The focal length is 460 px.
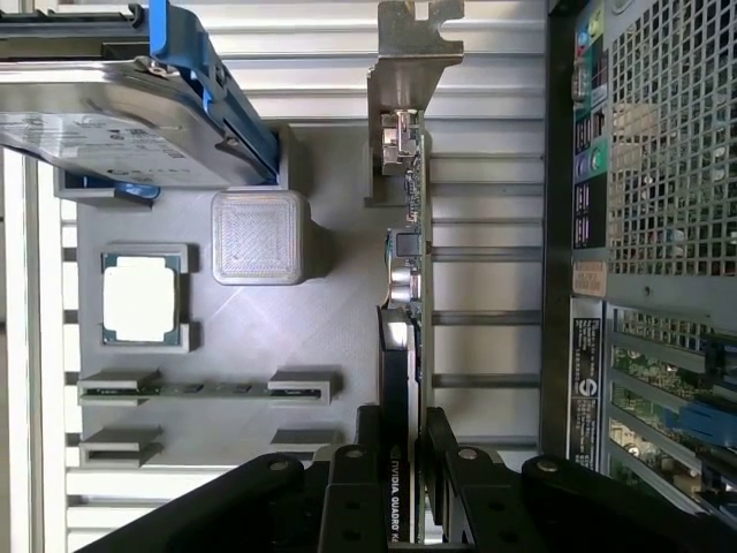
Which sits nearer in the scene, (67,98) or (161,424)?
(67,98)

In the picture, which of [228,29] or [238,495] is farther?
[228,29]

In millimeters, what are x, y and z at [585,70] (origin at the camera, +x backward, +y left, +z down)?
(-239, -115, -112)

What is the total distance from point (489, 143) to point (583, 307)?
11.2 centimetres

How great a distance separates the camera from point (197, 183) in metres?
0.255

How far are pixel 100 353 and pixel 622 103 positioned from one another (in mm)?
316

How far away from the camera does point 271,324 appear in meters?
0.277

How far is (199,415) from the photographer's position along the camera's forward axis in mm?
280

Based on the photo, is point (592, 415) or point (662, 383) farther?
point (592, 415)

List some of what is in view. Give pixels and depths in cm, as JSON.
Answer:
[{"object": "gpu", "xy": [405, 265], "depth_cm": 16.0}, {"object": "grey parts holder", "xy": [328, 324], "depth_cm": 27.7}, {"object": "silver hard drive", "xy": [116, 115], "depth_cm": 15.4}, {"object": "square processor chip", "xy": [142, 297], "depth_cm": 26.3}]

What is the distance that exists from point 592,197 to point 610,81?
56mm

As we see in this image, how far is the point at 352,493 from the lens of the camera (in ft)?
0.302

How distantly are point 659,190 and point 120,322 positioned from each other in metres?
0.280

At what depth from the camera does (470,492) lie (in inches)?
3.76

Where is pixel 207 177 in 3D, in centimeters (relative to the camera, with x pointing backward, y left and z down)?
(-24.2, 8.6, -5.5)

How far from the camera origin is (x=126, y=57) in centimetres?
12.5

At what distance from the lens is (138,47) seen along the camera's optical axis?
12.4cm

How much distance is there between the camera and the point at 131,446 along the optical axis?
0.256m
